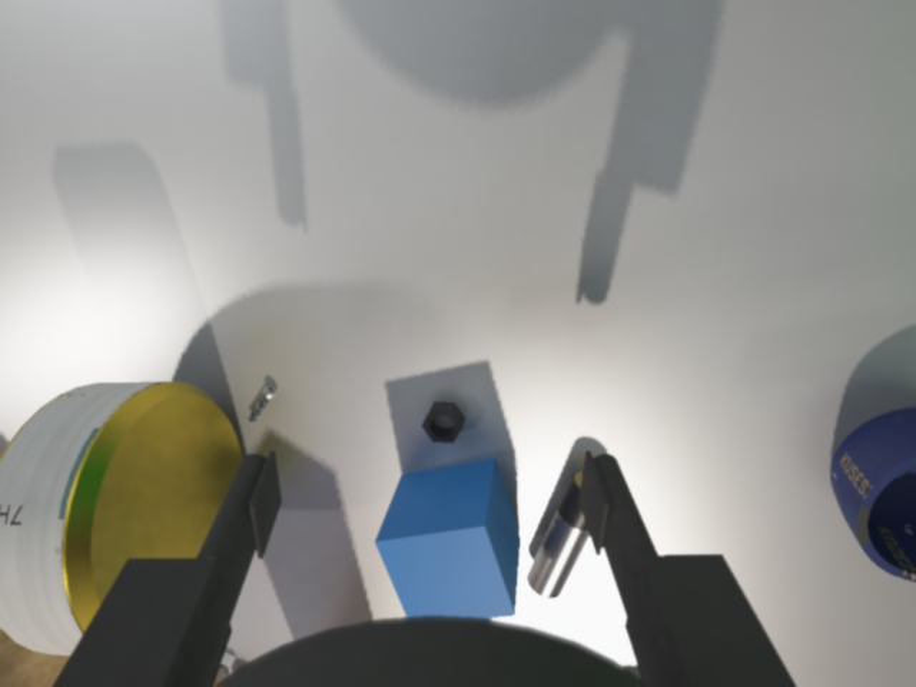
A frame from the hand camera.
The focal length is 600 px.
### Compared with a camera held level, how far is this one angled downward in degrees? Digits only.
66

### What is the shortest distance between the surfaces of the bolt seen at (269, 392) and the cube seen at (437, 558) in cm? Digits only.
6

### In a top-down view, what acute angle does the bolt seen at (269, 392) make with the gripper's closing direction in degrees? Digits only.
55

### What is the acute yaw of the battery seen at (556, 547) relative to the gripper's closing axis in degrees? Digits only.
75

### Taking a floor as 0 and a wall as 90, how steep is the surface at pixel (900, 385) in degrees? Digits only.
0

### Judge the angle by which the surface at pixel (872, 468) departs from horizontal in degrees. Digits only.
88

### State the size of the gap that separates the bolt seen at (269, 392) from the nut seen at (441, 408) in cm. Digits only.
6

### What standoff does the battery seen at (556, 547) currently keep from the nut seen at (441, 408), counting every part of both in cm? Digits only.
4

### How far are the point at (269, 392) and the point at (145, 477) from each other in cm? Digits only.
5

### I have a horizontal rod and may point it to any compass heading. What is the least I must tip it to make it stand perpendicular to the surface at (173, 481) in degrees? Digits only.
0

